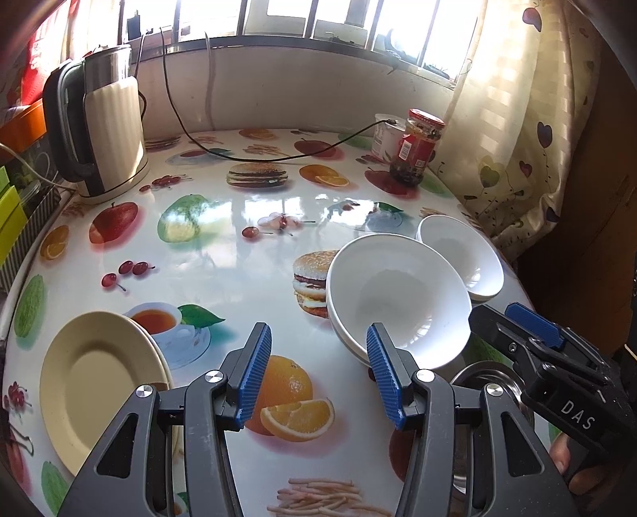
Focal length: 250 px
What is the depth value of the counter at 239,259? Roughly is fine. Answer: In this image, the depth of the counter at 239,259 is roughly 9 inches.
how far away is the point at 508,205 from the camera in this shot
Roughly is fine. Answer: The distance between the camera and the point at 508,205 comes out to 18 inches.
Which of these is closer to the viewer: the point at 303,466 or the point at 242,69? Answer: Out of the point at 303,466 and the point at 242,69, closest to the camera is the point at 303,466.
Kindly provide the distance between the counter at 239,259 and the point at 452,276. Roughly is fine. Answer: The distance separating the counter at 239,259 and the point at 452,276 is roughly 8 inches.
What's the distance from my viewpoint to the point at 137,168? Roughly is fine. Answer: Relative to the camera, the point at 137,168 sits at a depth of 11 inches.
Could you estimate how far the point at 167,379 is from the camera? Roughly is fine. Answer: The point at 167,379 sits 5 inches from the camera.
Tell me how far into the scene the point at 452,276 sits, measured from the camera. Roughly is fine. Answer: The photo places the point at 452,276 at a depth of 7 inches.
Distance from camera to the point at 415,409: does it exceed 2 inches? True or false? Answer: True.
